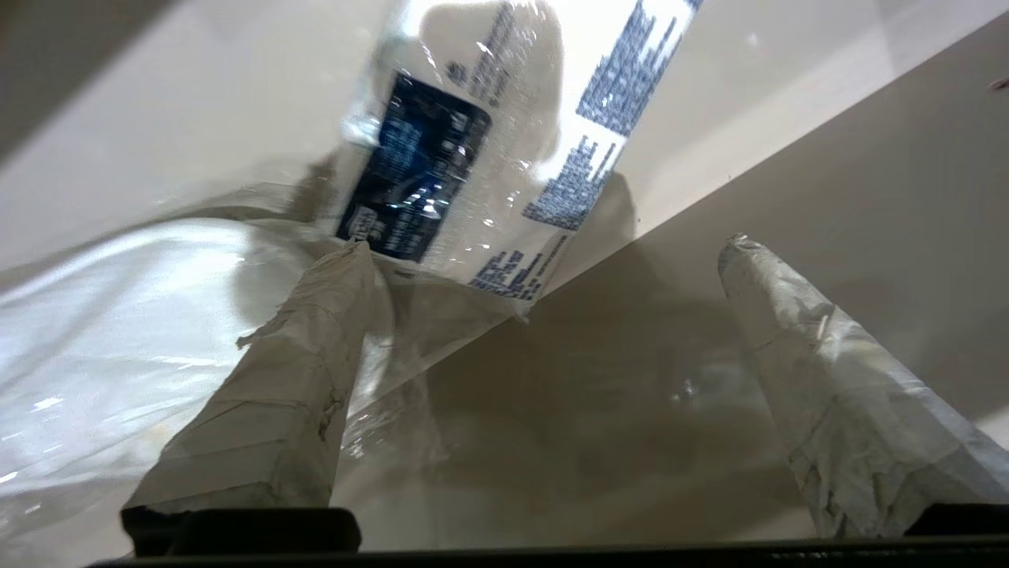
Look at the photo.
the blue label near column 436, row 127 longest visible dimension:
6.7 cm
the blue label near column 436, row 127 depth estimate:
19.1 cm
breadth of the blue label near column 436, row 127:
3.5 cm
